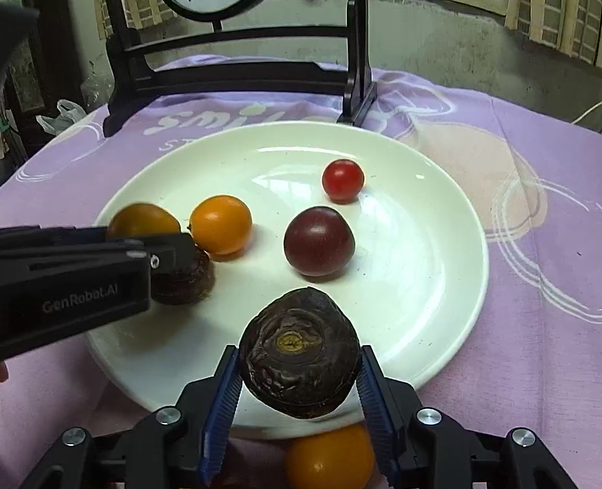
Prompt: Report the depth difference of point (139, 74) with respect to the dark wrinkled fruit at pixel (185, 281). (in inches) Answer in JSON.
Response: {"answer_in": 9.8}

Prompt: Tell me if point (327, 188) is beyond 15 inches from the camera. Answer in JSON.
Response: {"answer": false}

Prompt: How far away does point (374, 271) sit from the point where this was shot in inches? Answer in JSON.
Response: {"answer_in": 7.7}

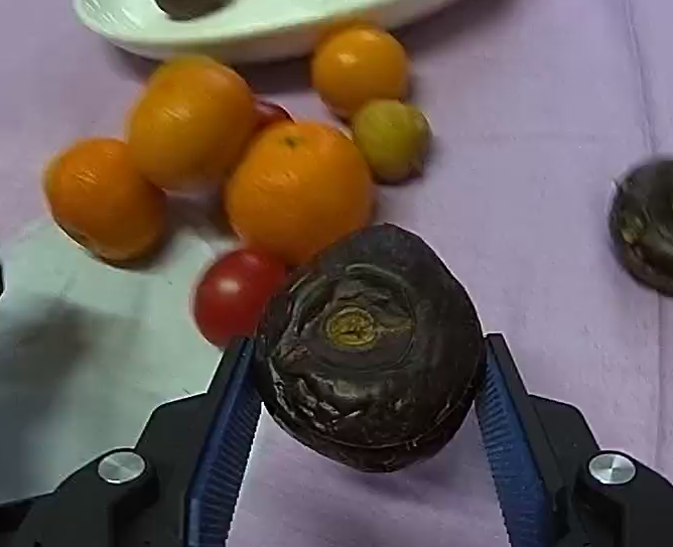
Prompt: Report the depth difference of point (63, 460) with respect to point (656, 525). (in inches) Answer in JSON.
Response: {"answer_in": 4.2}

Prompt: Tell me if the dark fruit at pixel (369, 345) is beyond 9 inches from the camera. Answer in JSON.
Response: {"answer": false}

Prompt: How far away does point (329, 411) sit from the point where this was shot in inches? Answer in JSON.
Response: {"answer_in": 4.2}

